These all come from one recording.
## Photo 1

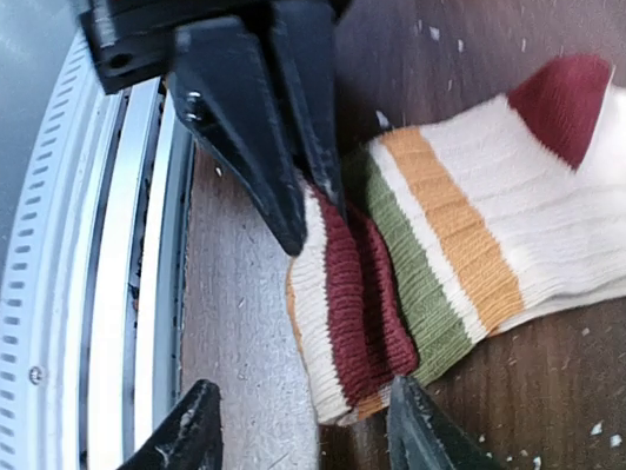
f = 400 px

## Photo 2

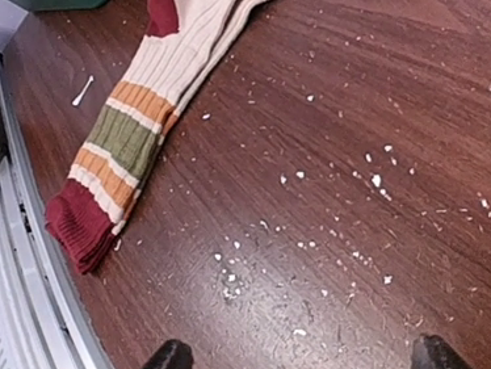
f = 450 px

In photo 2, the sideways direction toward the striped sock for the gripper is left.
